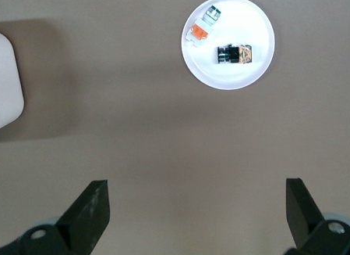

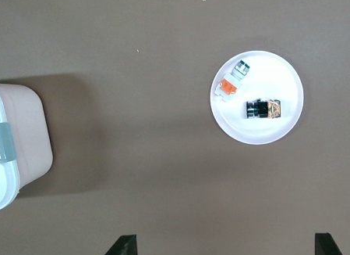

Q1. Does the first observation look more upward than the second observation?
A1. no

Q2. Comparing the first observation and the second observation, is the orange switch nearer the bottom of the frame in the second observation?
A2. yes

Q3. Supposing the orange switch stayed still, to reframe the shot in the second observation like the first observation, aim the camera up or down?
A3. down

